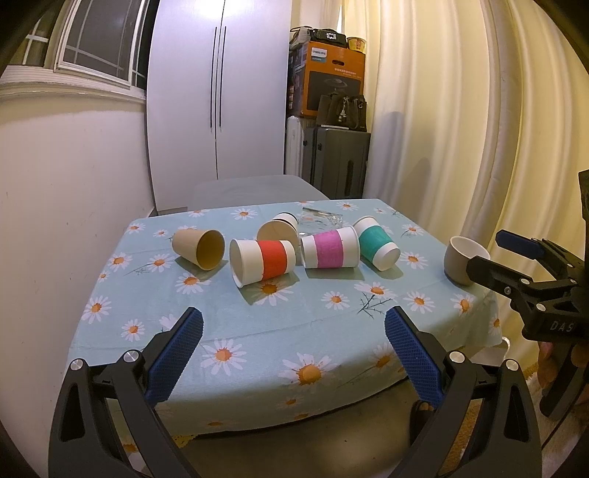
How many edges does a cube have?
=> Twelve edges
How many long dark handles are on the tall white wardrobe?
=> There are two long dark handles.
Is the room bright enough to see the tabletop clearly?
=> Yes, the room is well lit and the tabletop is easy to see.
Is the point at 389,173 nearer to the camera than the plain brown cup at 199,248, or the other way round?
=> plain brown cup at 199,248
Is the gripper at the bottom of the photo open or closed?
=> It is open.
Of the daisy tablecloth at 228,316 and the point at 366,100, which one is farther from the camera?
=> point at 366,100
